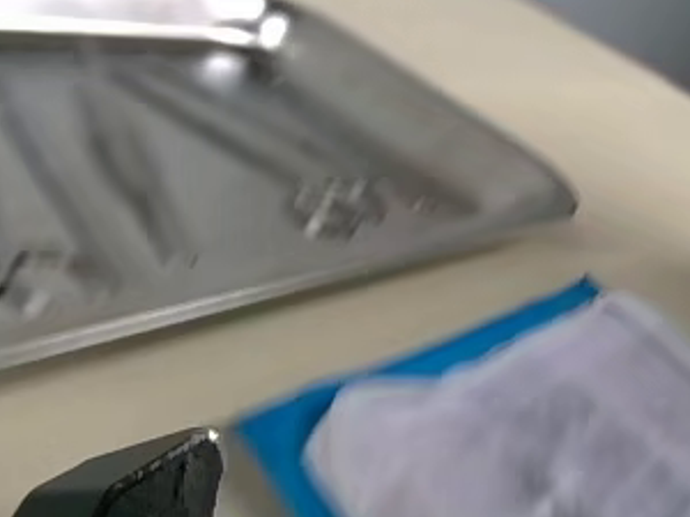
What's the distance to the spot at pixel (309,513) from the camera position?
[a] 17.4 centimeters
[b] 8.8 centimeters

a

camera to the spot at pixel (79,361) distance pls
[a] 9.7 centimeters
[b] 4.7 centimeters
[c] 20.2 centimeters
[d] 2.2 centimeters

c

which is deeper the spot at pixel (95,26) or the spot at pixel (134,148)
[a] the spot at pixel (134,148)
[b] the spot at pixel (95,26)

b

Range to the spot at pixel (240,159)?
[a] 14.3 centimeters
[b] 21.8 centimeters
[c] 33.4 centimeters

c

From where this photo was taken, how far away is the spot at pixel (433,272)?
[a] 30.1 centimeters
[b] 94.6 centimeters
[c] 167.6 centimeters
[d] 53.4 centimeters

a

